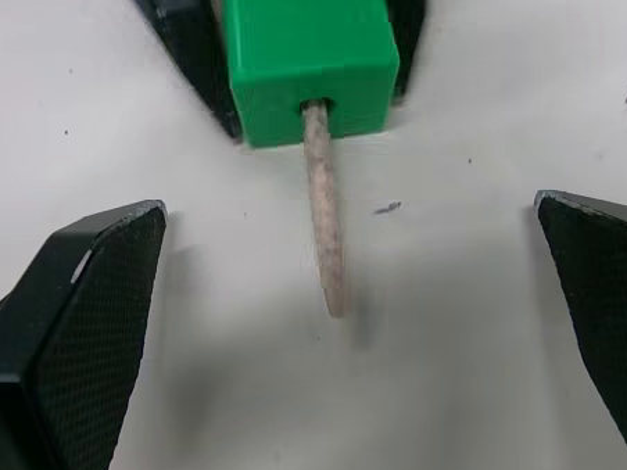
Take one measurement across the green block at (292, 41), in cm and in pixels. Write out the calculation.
Actual size ≈ 2.7 cm
Edges: (227, 50), (390, 28)
Apparent size = √((390 − 227)² + (50 − 28)²) = 164 px
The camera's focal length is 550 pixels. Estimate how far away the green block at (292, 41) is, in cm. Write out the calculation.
Depth = focal length × actual size / apparent size = 550 × 2.7 / 164 = 9.1 cm
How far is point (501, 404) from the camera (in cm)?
9.5
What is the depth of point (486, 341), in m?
0.099
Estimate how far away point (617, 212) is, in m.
0.080
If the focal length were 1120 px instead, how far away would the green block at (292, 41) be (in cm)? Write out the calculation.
Depth = focal length × actual size / apparent size = 1120 × 2.7 / 164 = 18.4 cm
